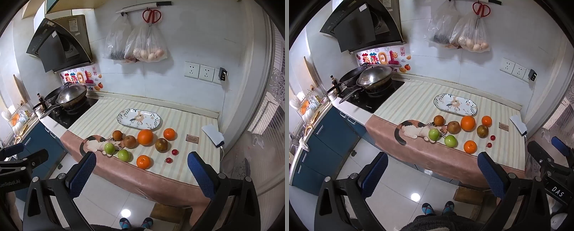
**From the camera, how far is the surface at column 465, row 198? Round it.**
Approximately 34 inches.

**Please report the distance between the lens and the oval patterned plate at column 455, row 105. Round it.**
Approximately 27 inches.

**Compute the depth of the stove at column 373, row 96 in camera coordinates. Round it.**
Approximately 29 inches.

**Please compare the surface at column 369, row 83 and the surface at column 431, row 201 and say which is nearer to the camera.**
The surface at column 369, row 83.

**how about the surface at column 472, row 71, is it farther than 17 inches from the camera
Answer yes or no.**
Yes.

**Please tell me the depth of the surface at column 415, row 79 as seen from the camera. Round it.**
Approximately 35 inches.

